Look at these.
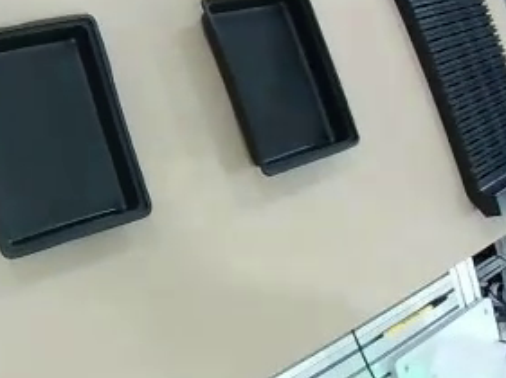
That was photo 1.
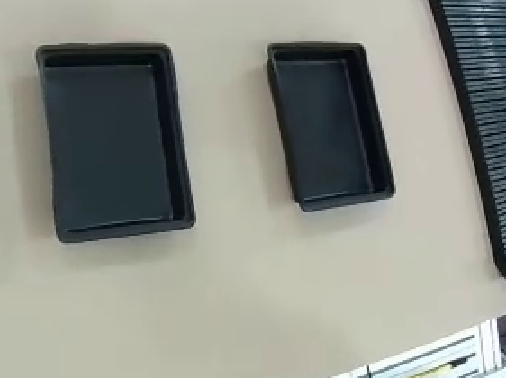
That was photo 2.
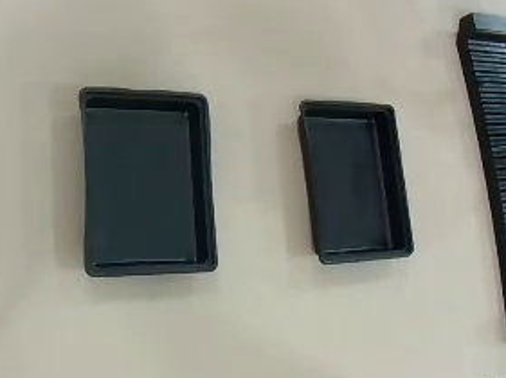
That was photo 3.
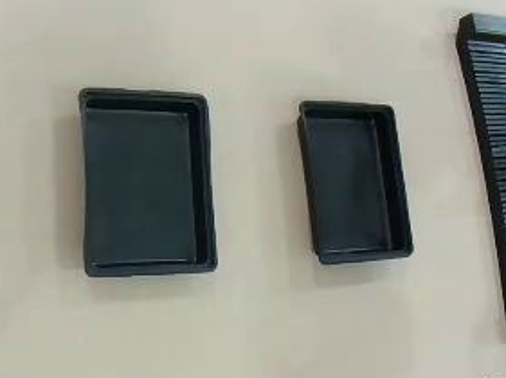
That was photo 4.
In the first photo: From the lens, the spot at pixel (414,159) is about 79.7 cm away.
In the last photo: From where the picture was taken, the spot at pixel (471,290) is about 85.5 cm away.
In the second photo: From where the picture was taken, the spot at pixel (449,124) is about 86.8 cm away.
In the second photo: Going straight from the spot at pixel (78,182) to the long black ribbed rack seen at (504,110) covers 62.2 cm.
